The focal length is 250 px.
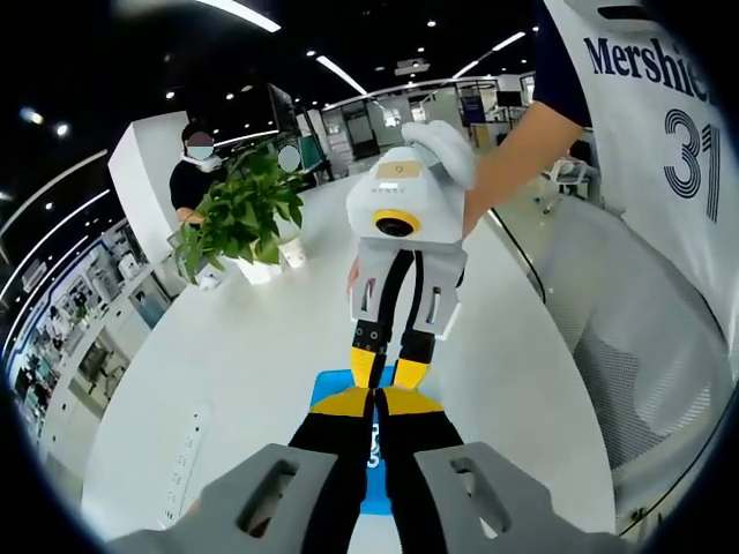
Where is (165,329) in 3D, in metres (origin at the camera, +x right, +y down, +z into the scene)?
(-0.728, 0.179, 0.613)

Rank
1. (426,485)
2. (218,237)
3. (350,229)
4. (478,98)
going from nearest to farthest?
1. (426,485)
2. (218,237)
3. (350,229)
4. (478,98)

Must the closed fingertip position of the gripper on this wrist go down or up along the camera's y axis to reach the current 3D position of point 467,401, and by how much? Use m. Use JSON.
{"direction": "down", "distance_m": 0.088}

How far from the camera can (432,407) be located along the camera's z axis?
8.5cm

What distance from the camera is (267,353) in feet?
1.343

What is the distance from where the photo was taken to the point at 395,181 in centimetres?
12.4

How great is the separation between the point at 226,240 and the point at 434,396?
0.523 metres

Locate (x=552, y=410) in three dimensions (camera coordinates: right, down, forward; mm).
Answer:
(209, 153, 193)

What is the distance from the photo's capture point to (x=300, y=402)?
0.309 metres

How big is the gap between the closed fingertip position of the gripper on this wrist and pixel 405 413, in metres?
0.035

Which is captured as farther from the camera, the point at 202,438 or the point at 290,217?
the point at 290,217

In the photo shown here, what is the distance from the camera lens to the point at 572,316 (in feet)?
0.895

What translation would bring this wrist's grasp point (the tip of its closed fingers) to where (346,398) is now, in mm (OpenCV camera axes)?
(-15, -5, -16)

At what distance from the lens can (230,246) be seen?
0.486 meters

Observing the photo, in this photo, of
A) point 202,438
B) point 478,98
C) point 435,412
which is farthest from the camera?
point 478,98

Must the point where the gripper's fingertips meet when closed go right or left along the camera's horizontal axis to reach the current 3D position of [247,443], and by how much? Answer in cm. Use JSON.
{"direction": "left", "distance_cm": 18.5}

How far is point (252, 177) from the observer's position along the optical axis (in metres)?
0.522

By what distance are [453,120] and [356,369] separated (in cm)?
634.4

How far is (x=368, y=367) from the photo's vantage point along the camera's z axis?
17.2 cm

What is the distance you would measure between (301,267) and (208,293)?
40.1cm

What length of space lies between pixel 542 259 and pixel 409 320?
1.113 feet

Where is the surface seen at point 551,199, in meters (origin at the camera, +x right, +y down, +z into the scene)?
(2.067, -0.920, 2.148)

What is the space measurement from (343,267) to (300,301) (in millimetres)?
138

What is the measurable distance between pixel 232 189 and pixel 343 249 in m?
0.344

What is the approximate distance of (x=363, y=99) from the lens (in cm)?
470.8

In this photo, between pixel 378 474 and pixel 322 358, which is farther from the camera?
pixel 322 358
